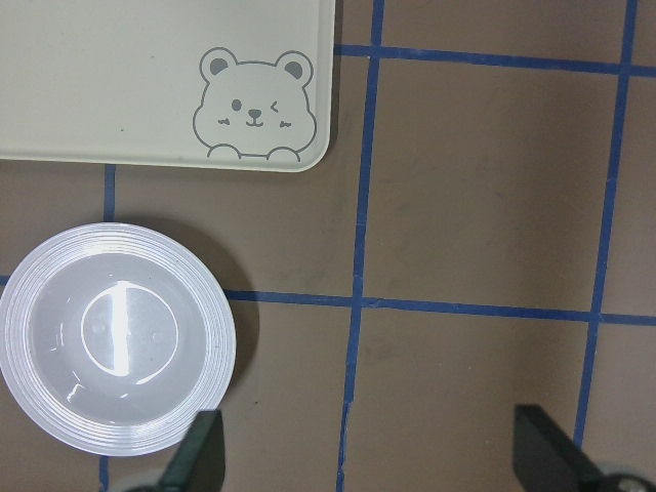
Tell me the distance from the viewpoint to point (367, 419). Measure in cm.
About 48.3 centimeters.

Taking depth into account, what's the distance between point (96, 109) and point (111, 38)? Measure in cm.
About 6.6 centimeters.

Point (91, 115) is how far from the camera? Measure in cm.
About 44.6 centimeters.

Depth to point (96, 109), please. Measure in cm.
About 44.5 centimeters.

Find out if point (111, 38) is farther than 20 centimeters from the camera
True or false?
True.

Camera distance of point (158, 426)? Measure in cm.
About 46.2 centimeters.

